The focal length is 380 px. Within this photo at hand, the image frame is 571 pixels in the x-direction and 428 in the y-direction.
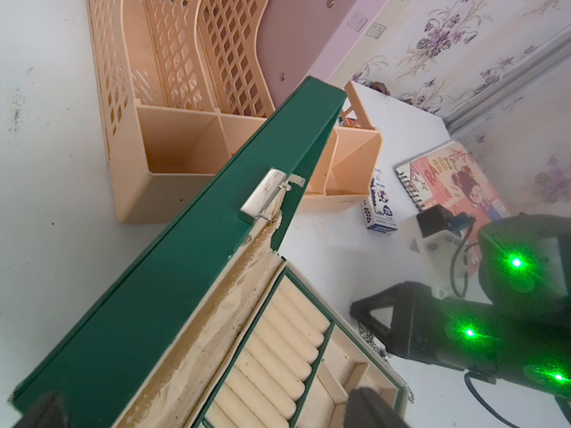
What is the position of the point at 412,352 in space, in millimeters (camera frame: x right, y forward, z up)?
(108, 376, -115)

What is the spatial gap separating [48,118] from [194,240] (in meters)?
0.293

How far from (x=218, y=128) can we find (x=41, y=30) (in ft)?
0.798

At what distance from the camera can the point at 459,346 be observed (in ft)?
1.168

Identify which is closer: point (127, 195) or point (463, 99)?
point (127, 195)

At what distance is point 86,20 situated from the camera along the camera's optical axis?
413mm

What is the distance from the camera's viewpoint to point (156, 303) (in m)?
0.128

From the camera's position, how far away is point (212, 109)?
349 mm

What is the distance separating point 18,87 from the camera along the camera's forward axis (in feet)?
1.077

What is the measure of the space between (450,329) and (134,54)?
434 mm

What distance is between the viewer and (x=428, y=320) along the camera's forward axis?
1.252 feet

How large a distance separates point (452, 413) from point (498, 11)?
0.627 metres

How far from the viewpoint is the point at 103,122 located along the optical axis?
0.369m

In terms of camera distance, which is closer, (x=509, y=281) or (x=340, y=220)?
(x=509, y=281)

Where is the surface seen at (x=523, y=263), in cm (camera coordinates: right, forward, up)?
(16.1, 30.6, -3.1)

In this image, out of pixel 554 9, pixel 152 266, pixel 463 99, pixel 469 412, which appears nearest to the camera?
pixel 152 266

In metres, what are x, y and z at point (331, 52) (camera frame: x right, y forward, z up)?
(0.038, 0.347, 0.137)

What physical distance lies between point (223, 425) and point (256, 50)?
36.7cm

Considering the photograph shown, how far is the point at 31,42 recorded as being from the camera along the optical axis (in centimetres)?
35.5

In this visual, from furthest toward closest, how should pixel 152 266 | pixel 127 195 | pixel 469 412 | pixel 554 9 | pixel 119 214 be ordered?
pixel 554 9 → pixel 469 412 → pixel 119 214 → pixel 127 195 → pixel 152 266

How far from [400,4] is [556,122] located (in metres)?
0.658

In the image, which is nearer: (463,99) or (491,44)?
(491,44)

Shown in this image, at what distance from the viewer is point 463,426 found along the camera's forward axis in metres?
0.511
